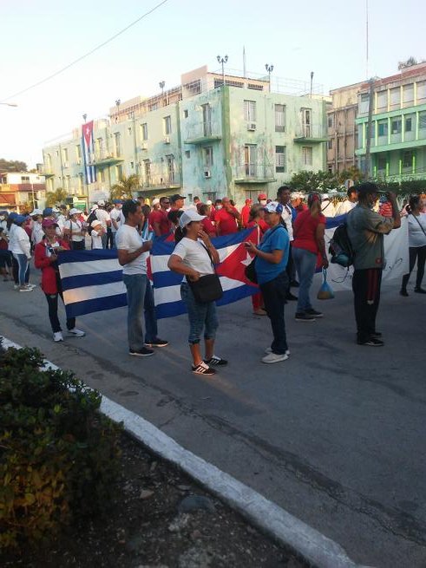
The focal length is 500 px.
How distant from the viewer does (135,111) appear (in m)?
57.9

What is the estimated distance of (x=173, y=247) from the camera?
7.23m

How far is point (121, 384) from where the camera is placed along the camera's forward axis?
17.6ft

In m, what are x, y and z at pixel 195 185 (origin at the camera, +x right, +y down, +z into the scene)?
(-1.51, -8.61, 43.69)

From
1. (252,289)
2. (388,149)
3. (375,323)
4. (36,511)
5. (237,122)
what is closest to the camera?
(36,511)

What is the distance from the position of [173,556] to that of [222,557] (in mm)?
257

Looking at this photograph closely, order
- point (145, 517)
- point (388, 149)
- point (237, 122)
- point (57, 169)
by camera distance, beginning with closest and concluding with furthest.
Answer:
point (145, 517) < point (237, 122) < point (388, 149) < point (57, 169)

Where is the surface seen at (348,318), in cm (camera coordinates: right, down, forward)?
(204, 52, 756)

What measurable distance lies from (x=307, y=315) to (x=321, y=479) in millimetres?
4319

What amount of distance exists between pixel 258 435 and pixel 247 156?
3906 cm

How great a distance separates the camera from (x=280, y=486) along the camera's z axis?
330 cm

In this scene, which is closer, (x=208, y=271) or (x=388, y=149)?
(x=208, y=271)

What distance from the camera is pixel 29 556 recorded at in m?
2.55

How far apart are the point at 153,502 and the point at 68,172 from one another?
63635mm

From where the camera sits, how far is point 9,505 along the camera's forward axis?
7.68 feet

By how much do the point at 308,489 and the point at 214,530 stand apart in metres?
0.76

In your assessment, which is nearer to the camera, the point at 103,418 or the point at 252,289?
the point at 103,418

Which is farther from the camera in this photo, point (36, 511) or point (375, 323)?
point (375, 323)

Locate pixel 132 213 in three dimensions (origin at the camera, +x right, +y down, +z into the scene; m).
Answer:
(-0.96, -0.84, 5.98)

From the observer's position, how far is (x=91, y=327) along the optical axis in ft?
26.3

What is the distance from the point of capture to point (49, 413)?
299cm

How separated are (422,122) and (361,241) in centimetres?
4389

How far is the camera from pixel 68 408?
314 centimetres
